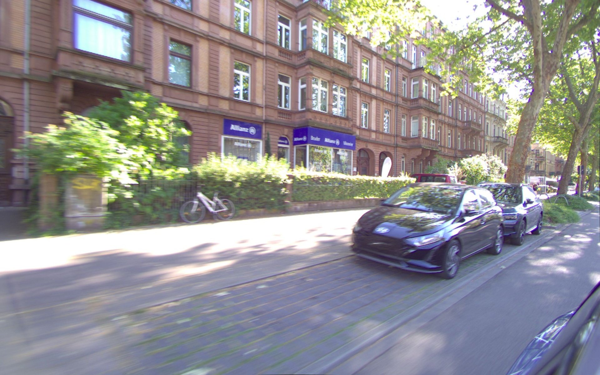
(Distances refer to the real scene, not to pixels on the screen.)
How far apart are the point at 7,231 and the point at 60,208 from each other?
1.44 meters

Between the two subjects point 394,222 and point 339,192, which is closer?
point 394,222

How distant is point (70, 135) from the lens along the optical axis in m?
7.32

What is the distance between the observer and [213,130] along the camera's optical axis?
1649 centimetres

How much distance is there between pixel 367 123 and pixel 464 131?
21818 millimetres

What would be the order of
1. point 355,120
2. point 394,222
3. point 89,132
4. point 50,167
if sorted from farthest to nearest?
point 355,120, point 89,132, point 50,167, point 394,222

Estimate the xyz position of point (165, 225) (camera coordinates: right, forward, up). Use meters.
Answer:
(-3.65, 8.65, -1.11)

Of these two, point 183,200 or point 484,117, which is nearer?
point 183,200

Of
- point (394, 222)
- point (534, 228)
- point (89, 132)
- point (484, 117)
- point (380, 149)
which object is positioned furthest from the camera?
point (484, 117)

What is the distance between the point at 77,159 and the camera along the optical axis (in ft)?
22.5

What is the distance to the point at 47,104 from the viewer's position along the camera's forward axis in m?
11.7

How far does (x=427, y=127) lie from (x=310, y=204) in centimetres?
2340

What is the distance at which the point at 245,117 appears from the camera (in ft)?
57.9

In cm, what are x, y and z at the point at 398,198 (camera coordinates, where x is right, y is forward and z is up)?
(202, 610, -27)

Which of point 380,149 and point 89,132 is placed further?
point 380,149

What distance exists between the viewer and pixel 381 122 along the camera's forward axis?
1093 inches

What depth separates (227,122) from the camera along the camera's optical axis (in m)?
17.1

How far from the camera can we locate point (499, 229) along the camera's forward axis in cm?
670

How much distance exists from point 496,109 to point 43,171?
5890cm

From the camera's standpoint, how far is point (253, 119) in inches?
711

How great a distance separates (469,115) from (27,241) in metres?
47.5

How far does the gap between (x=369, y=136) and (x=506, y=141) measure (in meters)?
37.6

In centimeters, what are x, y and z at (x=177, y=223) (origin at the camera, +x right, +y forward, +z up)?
(-343, 895, -111)
